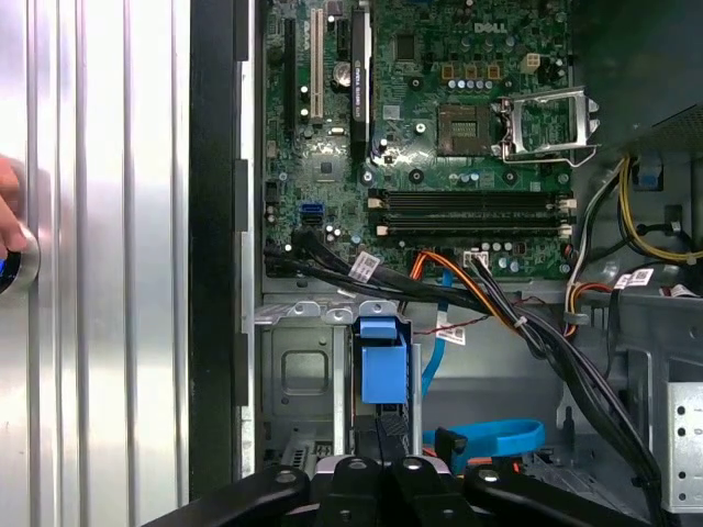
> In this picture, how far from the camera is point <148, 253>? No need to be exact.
14in
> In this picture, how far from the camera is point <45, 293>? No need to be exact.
14in
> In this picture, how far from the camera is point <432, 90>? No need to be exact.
14in
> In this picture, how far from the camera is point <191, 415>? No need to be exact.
7in
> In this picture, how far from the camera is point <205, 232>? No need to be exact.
7in
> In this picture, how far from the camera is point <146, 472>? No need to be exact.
14in
